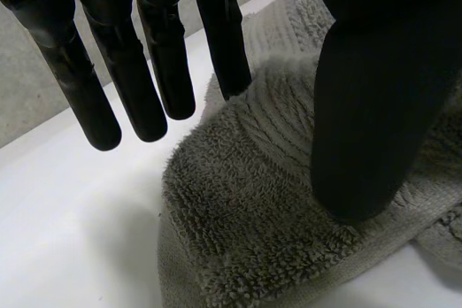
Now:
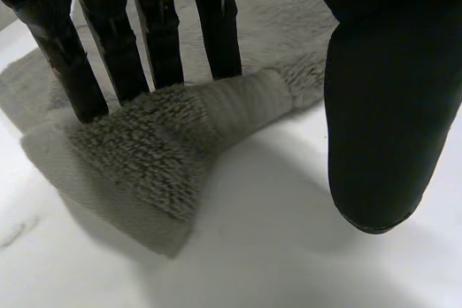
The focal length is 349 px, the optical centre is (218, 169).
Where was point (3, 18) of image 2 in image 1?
out of view
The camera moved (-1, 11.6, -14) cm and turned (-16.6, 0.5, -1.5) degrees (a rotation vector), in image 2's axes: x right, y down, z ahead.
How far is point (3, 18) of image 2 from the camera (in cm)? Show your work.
In image 1: out of view, so can't triangulate
Depth by eye ≈ 61.3 cm
